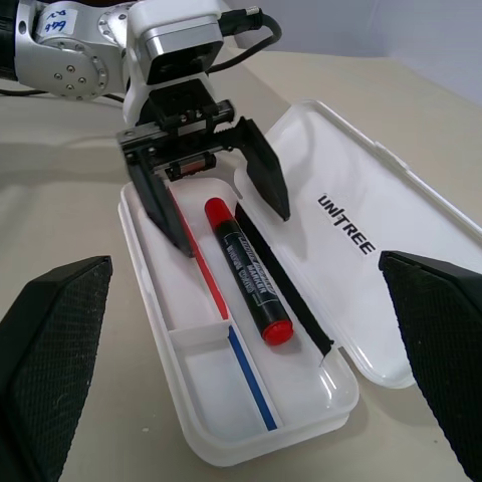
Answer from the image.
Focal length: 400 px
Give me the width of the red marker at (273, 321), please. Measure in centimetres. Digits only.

1.8

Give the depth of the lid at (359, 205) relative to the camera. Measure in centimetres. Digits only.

24.2

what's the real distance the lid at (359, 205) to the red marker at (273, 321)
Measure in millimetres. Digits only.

91

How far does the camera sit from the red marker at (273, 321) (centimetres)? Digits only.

21.8

